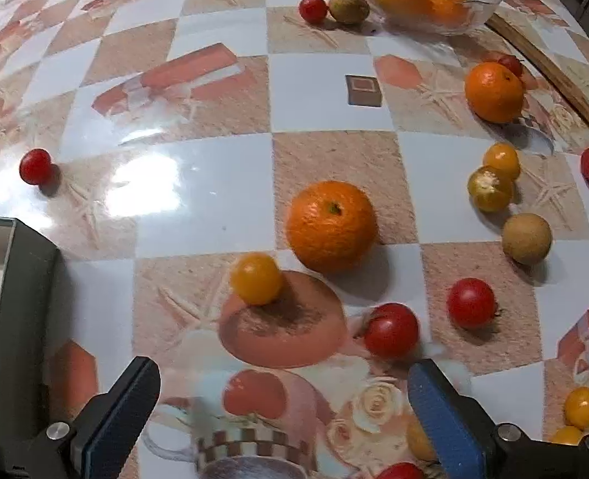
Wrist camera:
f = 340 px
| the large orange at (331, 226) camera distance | 12.0 cm. |
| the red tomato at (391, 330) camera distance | 11.8 cm. |
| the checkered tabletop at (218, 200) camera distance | 15.5 cm. |
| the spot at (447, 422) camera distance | 7.4 cm. |
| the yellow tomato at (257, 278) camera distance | 12.5 cm. |
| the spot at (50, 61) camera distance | 20.0 cm. |
